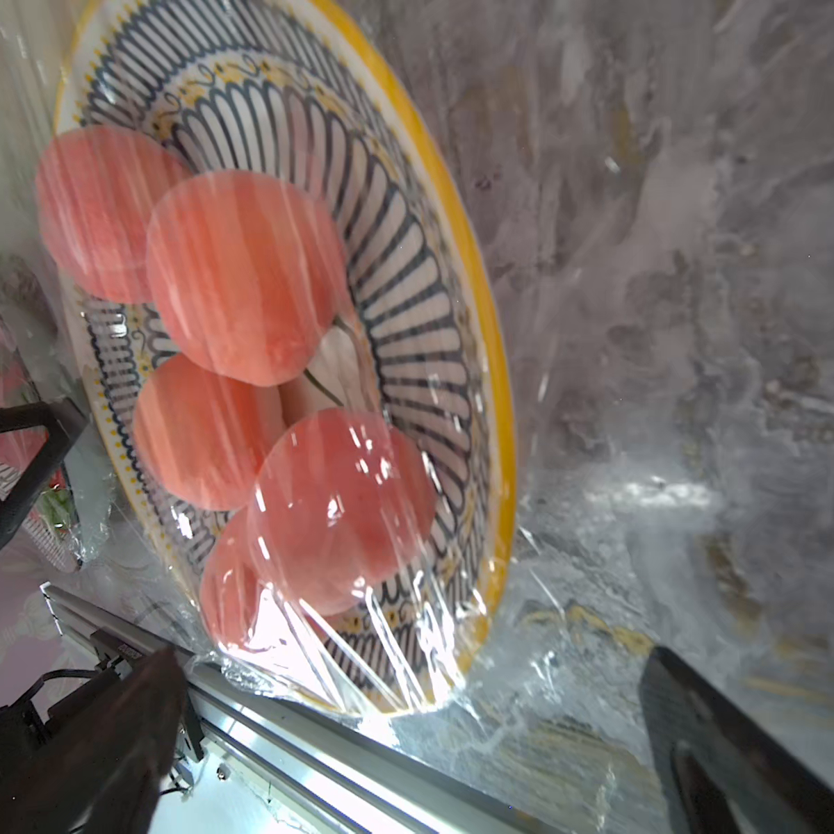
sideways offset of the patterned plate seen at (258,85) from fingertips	Left by 0.041 metres
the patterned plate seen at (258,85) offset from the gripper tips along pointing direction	0.088 metres
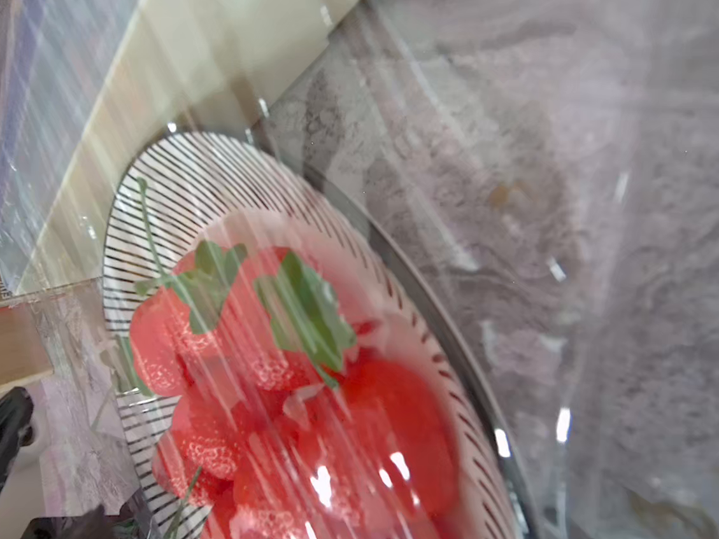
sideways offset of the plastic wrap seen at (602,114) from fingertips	Right by 0.055 metres
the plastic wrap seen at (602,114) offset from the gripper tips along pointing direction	0.027 metres
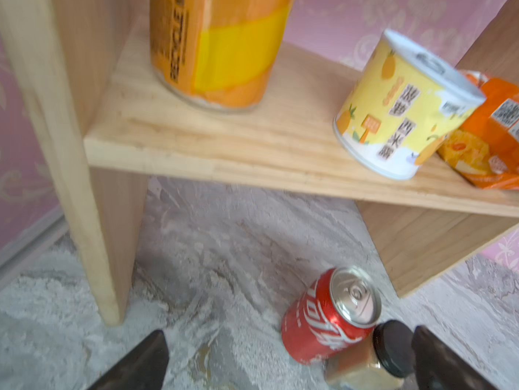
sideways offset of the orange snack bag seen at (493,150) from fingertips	Right by 0.164 metres
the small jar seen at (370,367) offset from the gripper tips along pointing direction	0.072 metres
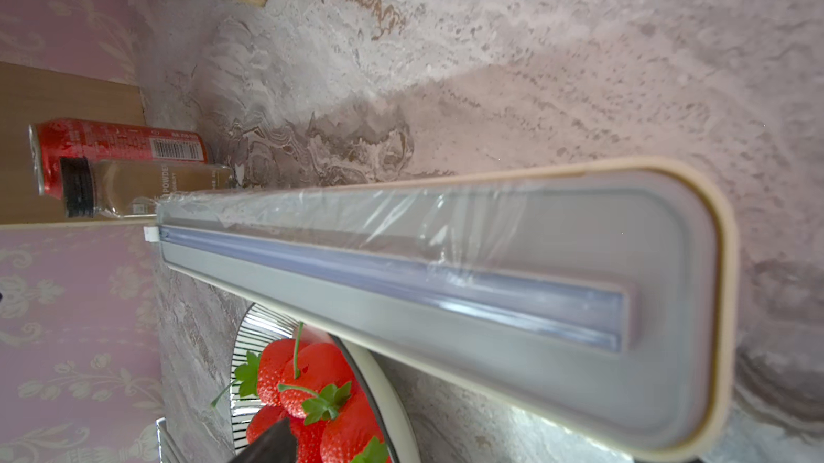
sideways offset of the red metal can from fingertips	Left by 0.313 metres
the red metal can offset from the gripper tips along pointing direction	0.218 metres
